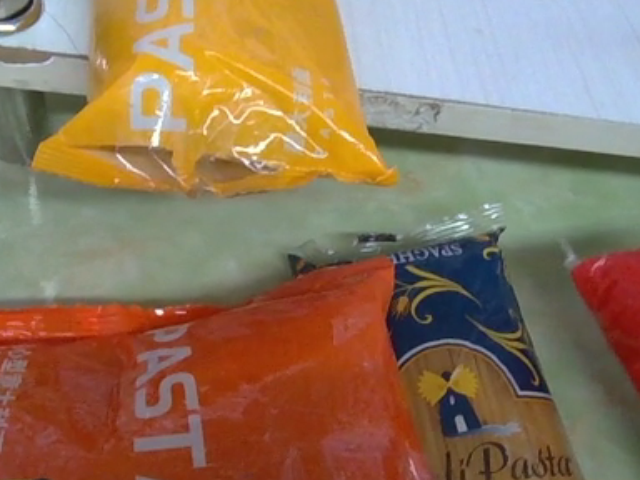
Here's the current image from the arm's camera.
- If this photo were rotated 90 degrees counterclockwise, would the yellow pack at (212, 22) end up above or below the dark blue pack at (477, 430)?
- Below
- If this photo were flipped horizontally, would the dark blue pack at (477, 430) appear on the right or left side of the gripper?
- Left
